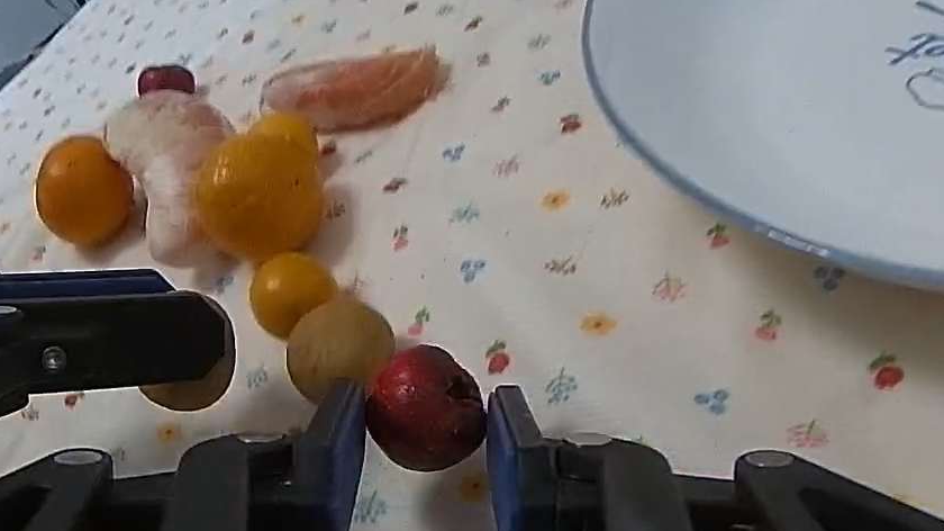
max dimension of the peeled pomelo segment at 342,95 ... 0.066 metres
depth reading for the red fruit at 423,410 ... 0.129 metres
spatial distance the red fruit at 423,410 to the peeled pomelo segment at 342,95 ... 0.176 metres
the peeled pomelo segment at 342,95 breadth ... 0.025 metres
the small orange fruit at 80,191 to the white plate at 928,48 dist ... 0.288 metres
